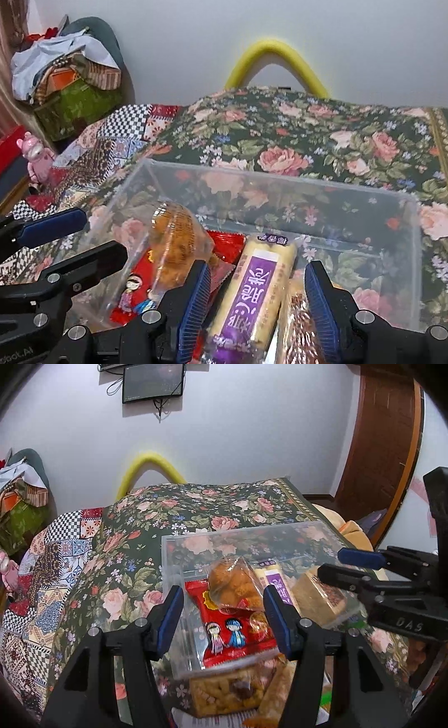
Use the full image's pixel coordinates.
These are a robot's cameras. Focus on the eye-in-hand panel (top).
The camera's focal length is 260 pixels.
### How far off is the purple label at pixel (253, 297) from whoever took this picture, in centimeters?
18 cm

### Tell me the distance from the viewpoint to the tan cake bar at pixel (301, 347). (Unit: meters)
0.12 m

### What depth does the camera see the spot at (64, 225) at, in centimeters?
16 cm

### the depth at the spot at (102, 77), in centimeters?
129 cm

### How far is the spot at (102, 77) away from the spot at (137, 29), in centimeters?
34 cm

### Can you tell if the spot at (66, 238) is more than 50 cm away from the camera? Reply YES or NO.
NO

